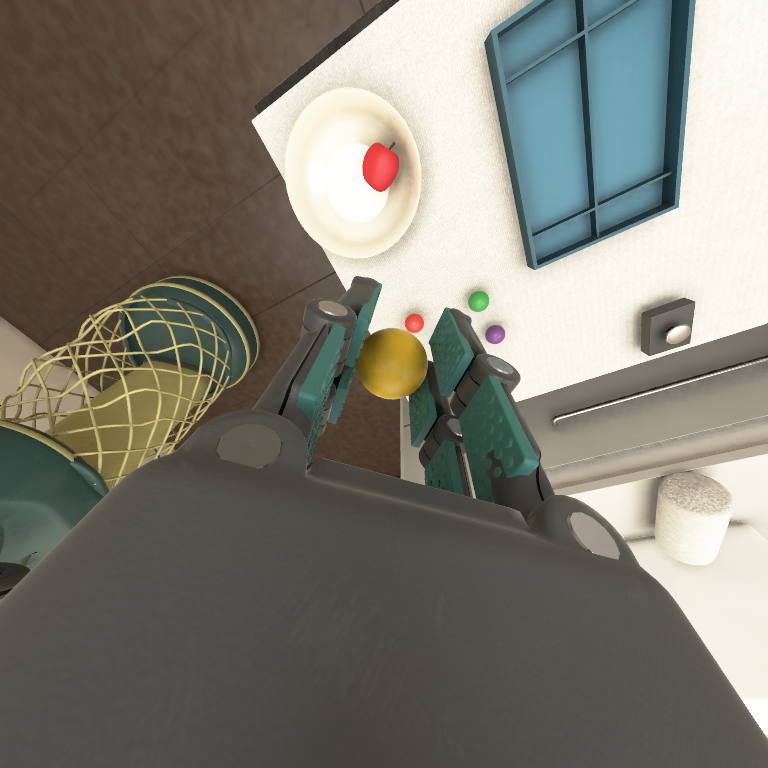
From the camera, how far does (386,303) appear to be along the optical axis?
480 millimetres

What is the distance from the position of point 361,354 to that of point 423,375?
2.9 centimetres

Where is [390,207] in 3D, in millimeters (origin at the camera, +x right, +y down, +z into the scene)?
(9, -249, 390)

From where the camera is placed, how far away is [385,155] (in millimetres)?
328

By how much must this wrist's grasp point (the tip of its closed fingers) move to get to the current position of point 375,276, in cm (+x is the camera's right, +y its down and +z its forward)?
(-1.9, -16.5, 32.7)

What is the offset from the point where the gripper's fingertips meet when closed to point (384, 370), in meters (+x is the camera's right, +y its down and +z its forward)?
(-0.005, 0.007, -0.012)

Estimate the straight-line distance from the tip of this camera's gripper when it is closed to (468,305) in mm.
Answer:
376

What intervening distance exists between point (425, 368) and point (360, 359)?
0.030m

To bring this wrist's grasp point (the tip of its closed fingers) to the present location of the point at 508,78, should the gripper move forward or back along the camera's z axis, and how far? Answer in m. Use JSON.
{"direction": "forward", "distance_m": 0.190}

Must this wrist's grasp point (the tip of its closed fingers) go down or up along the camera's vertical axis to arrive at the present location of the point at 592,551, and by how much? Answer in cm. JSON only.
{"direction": "down", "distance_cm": 3.8}

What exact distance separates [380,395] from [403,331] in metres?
0.031

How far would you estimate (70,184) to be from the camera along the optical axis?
1110mm

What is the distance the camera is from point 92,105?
97.3cm

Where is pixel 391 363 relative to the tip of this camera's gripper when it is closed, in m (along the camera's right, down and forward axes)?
(-0.002, 0.004, -0.013)

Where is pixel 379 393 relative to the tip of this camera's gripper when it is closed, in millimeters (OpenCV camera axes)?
(-7, 17, -4)

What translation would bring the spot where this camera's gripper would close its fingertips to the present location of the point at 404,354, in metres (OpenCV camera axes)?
(0.003, 0.000, -0.012)

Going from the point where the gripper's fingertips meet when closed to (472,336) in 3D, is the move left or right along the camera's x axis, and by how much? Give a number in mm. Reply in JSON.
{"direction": "right", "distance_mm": 29}

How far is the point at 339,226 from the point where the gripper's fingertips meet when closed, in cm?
35.9

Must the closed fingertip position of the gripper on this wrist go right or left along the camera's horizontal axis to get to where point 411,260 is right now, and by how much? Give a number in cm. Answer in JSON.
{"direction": "right", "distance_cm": 3.9}

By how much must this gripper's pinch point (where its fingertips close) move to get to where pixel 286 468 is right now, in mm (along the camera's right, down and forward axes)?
(-18, 24, -91)
